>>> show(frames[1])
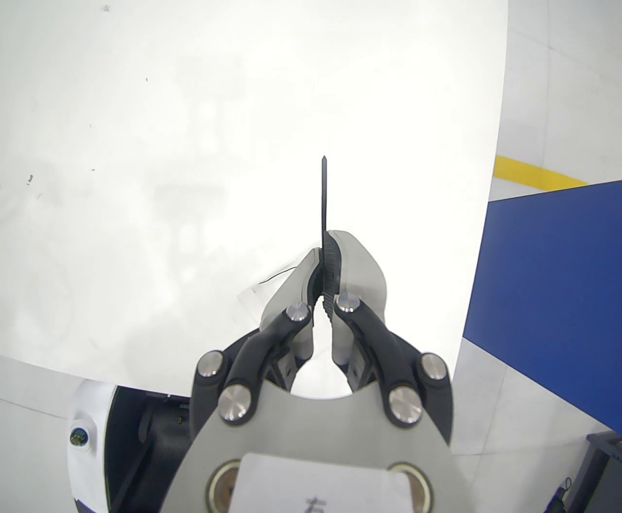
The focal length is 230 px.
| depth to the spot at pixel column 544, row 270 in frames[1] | 497 mm |
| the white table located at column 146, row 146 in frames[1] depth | 226 mm |
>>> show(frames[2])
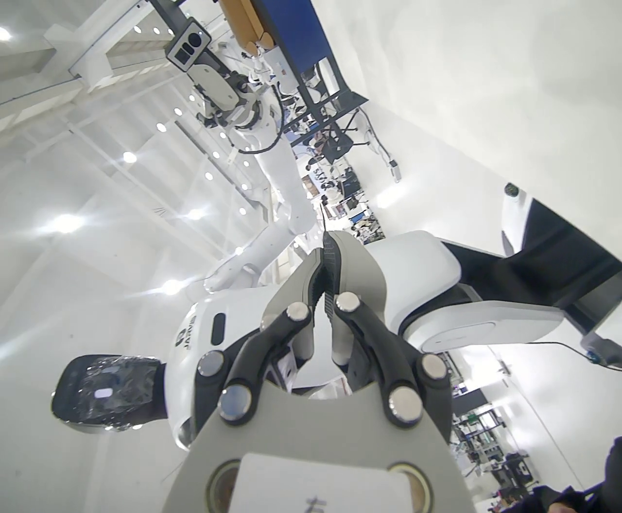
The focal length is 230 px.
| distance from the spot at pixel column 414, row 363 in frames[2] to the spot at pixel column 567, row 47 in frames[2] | 206 mm |
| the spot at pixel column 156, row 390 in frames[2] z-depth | 479 mm |
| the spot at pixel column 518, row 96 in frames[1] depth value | 1069 mm |
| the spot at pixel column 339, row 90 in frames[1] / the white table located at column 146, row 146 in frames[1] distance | 211 mm |
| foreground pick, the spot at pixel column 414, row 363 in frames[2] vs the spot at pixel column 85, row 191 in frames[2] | the spot at pixel column 414, row 363 in frames[2] |
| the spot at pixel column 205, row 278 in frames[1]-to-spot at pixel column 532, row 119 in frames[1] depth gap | 844 mm |
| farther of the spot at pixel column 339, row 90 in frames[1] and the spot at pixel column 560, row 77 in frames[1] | the spot at pixel column 560, row 77 in frames[1] |
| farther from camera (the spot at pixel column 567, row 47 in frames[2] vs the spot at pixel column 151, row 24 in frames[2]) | the spot at pixel column 151, row 24 in frames[2] |
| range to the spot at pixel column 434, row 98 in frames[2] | 298 mm |
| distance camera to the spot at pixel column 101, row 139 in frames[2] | 3355 mm |
